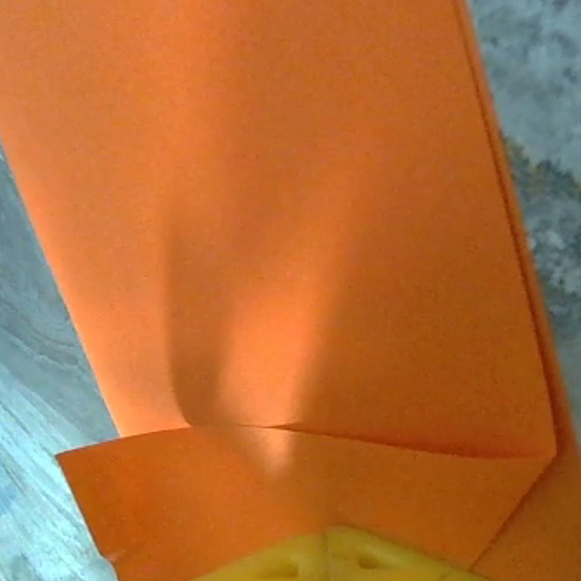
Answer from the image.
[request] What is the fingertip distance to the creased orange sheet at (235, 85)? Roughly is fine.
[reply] Approximately 64 millimeters.
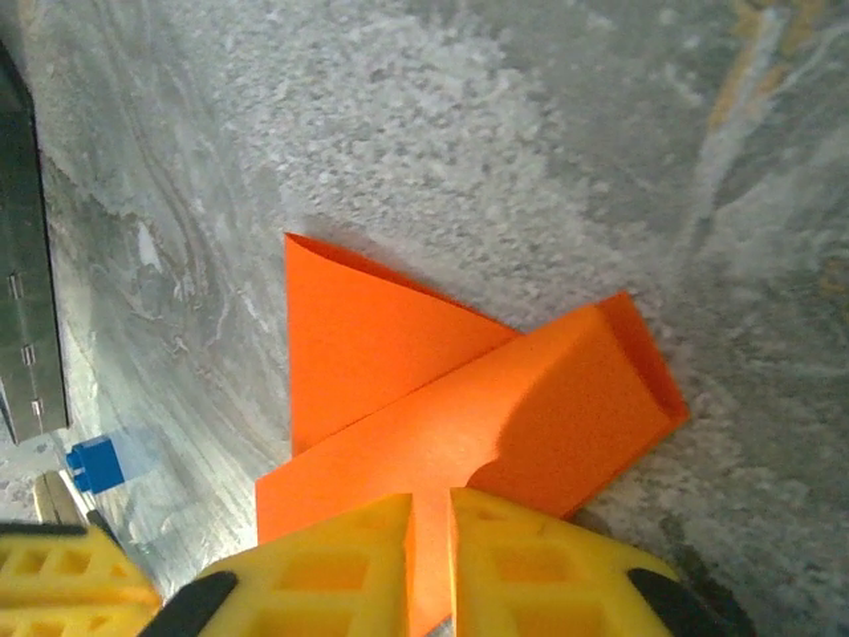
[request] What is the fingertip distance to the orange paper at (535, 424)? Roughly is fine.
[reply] Approximately 31 millimeters.
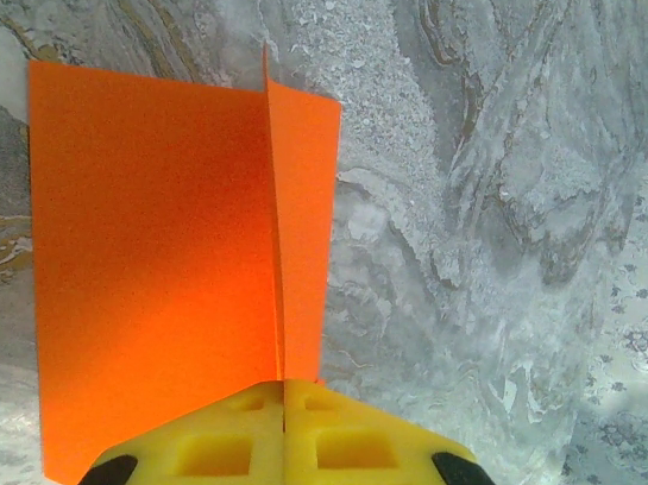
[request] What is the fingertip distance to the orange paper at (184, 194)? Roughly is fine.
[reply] Approximately 58 millimeters.
